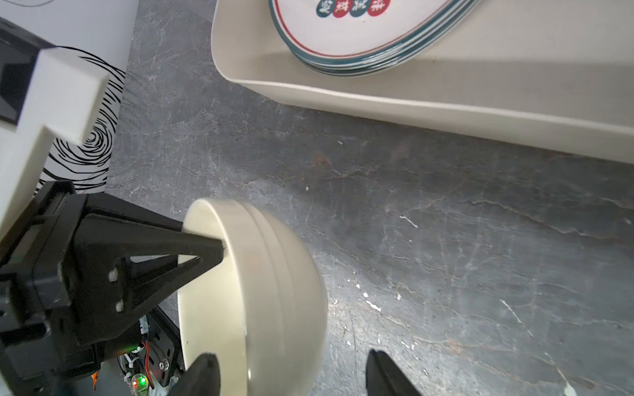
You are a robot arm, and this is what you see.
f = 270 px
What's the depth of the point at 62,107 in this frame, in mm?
That's 101 millimeters.
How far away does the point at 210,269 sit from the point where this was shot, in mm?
Looks like 185 millimeters.
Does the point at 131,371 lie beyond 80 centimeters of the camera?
nope
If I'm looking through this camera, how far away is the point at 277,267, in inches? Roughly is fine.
5 inches, roughly.
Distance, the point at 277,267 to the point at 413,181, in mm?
It's about 151 millimeters.
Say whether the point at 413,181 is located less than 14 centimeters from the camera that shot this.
nope
